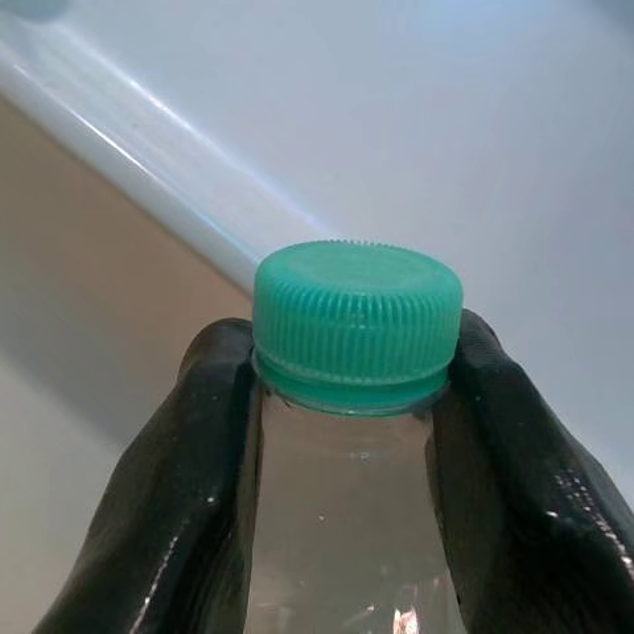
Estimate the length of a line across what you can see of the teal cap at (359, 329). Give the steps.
Actual size ≈ 2.9 cm
Edges: (254, 321), (457, 337)
Apparent size = √((457 − 254)² + (337 − 321)²) = 204 px
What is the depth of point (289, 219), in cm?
14.8
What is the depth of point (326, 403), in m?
0.072
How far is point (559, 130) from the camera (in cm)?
14.0
